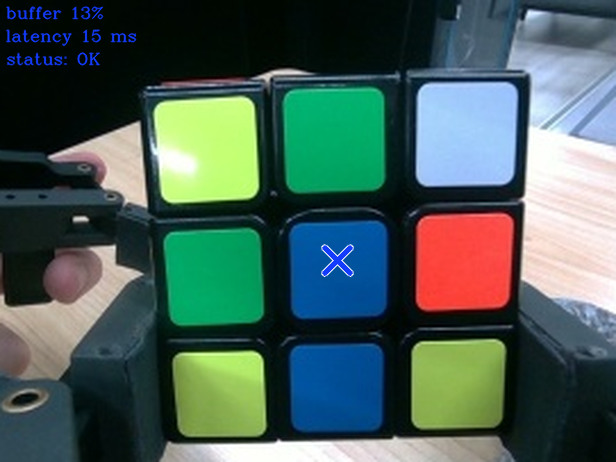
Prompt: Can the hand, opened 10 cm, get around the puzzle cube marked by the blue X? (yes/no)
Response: Yes.

